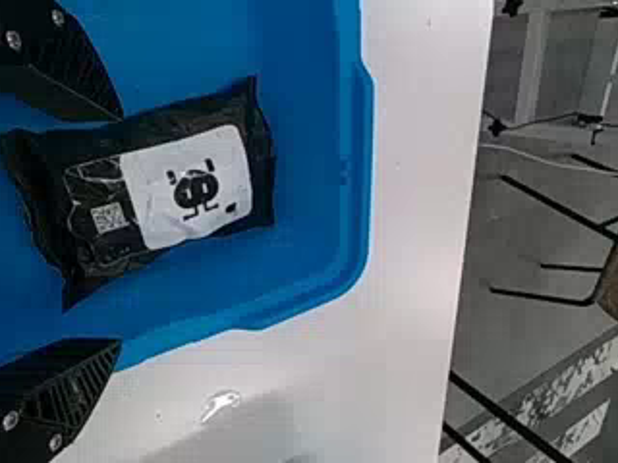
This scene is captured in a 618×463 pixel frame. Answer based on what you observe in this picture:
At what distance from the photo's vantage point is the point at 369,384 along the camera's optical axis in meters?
0.423

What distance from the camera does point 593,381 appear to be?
126.41 inches

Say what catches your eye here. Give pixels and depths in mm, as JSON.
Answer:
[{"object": "packet", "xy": [190, 188], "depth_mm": 214}]

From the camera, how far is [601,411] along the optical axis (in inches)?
139.82

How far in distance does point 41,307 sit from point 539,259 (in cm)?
233.9

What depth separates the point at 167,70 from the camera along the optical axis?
219 millimetres

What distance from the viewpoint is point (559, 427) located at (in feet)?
10.312

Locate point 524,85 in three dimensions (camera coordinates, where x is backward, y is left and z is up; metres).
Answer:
(-1.018, -0.499, 0.341)

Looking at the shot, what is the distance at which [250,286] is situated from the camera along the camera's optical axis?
0.231 meters

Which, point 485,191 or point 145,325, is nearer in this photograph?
point 145,325

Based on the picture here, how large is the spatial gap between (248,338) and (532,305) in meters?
2.330

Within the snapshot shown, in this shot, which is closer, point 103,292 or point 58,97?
point 58,97

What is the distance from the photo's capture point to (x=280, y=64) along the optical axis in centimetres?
23.0

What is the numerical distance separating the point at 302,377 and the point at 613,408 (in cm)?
436.2

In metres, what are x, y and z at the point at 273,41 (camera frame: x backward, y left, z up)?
(-0.229, 0.020, 0.105)

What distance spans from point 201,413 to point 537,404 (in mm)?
3068

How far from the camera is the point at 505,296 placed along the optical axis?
211.5 centimetres

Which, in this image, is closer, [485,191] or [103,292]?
[103,292]
